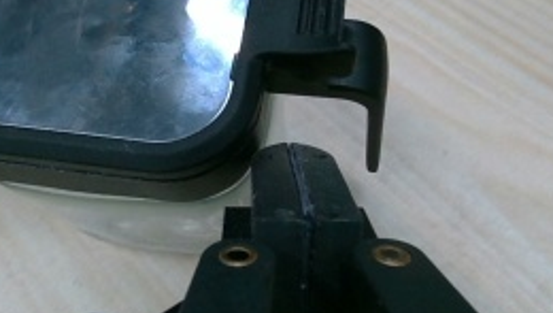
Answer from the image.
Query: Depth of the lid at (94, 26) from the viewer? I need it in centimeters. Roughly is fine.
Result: 8 cm
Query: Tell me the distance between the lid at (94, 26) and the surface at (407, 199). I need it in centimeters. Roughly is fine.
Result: 13 cm
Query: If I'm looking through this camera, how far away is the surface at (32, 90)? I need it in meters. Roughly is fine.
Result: 0.09 m
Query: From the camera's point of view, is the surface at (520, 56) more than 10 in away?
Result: no
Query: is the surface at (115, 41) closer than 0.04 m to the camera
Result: no
